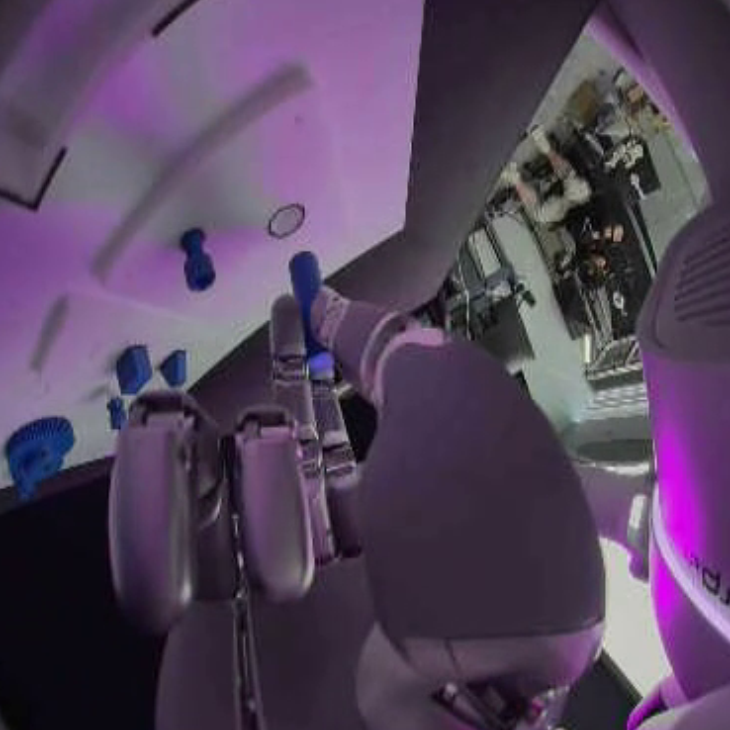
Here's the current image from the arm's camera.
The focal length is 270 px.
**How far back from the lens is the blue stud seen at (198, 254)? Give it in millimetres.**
102 mm

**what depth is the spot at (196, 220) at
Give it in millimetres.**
99 mm

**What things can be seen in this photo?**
A robot hand, small blue parts, a white tabletop, a robot arm and a cluttered workspace

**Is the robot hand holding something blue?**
Yes, a blue piece

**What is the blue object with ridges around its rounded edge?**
A gear

